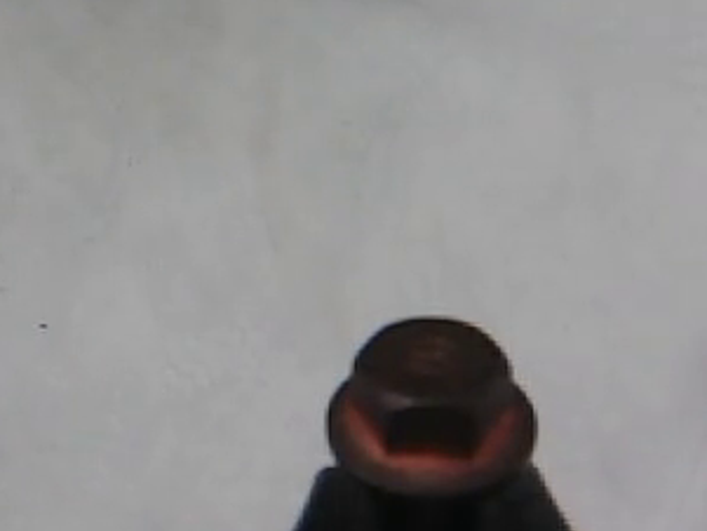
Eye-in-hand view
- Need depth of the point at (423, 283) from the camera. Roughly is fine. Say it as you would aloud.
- Three hundred fifty millimetres.
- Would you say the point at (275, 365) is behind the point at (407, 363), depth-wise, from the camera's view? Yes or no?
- Yes.
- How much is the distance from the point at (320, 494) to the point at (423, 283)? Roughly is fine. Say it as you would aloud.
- Two hundred forty-three millimetres.
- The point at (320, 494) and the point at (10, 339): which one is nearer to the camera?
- The point at (320, 494).
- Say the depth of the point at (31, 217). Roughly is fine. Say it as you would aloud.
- Three hundred seventy-one millimetres.
